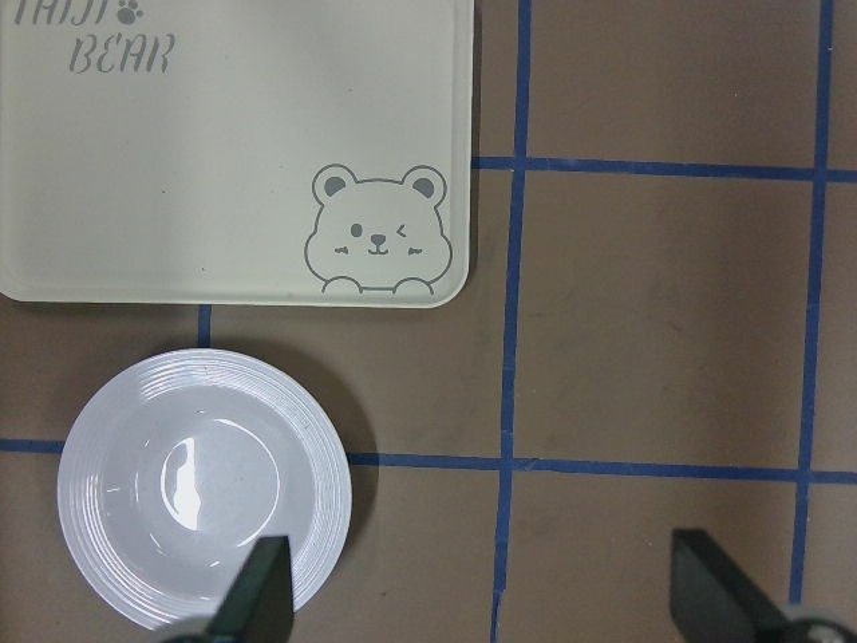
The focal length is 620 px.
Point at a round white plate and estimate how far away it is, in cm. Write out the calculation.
Position in the image: (202, 488)
Edges: (58, 502), (348, 467)
Size in pixels = sqrt((348 - 58)**2 + (502 - 467)**2) = 292 px
Actual size ~ 22.2 cm
Depth = focal length * actual size / size in pixels = 620 * 22.2 / 292 = 47.1 cm
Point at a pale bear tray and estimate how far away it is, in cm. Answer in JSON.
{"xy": [228, 149], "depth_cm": 48.6}
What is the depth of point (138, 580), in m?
0.476
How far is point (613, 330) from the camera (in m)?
0.491
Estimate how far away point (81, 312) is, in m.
0.492
